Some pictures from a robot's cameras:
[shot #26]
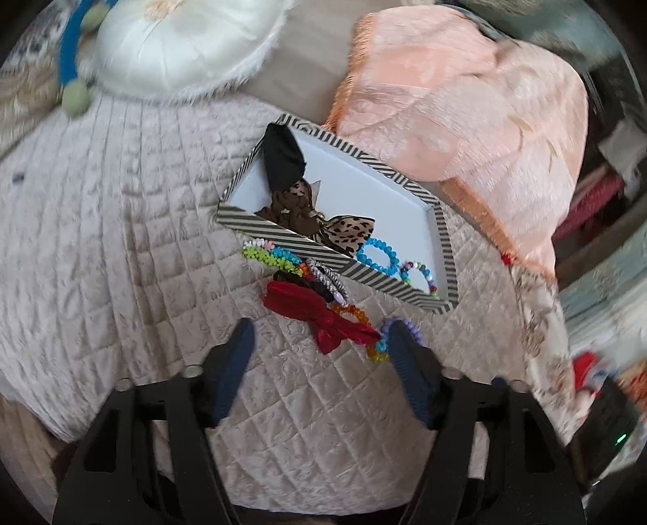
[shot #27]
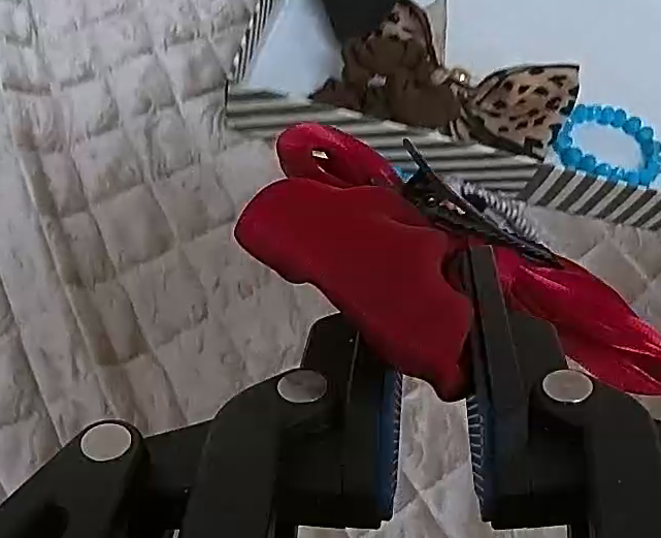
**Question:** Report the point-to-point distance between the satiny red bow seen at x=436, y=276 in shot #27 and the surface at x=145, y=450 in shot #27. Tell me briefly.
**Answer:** 4.9 centimetres or so.

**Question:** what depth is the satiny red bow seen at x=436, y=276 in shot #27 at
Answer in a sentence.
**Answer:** The camera is 9.5 centimetres from the satiny red bow seen at x=436, y=276 in shot #27.

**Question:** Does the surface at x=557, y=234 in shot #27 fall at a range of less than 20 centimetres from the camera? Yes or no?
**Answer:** no

